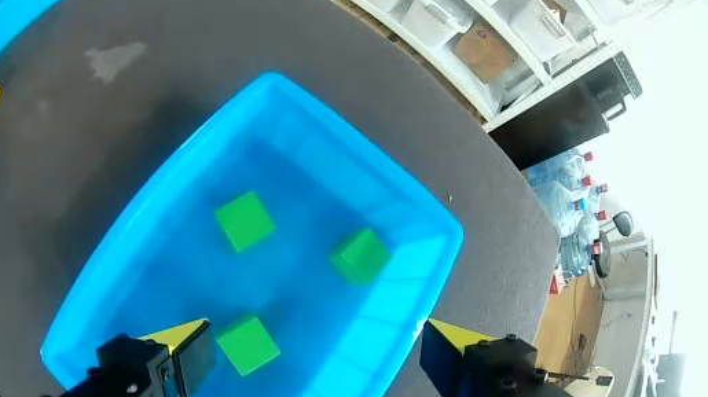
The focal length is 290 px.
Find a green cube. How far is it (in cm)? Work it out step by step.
Pixel: (244, 219)
Edges: (233, 201), (257, 243)
Size in the image = sqrt((257 - 233)^2 + (243 - 201)^2) = 48 px
Real size ≈ 3.0 cm
Distance = focal length * real size / size in the image = 290 * 3.0 / 48 = 18.1 cm
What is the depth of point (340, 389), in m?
0.162
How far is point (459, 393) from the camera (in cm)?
7.3
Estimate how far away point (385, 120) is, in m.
0.267
